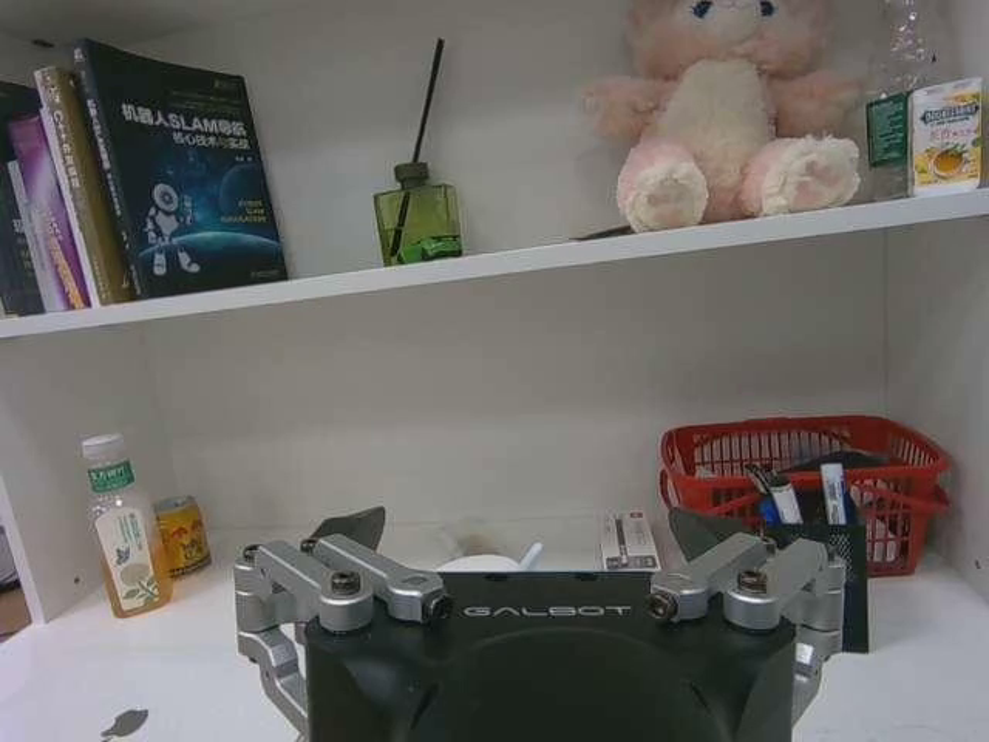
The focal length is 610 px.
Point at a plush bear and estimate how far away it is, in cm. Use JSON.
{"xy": [730, 115], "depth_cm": 54.7}
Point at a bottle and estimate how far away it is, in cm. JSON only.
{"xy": [121, 513], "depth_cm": 66.0}
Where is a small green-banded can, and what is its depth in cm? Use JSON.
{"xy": [180, 517], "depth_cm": 74.8}
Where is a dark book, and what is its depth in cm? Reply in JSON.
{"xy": [173, 127], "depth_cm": 66.5}
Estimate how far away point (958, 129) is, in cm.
44.5
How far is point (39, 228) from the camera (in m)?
0.656
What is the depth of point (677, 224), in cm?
51.0
